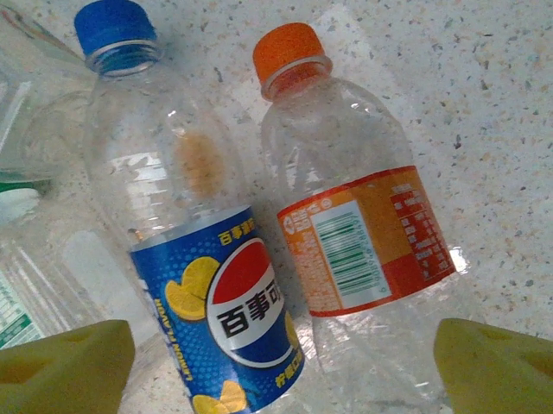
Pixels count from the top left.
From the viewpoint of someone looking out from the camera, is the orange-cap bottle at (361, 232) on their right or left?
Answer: Right.
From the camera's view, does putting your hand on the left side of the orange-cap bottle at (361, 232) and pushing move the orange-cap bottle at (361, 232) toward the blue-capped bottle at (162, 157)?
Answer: No.
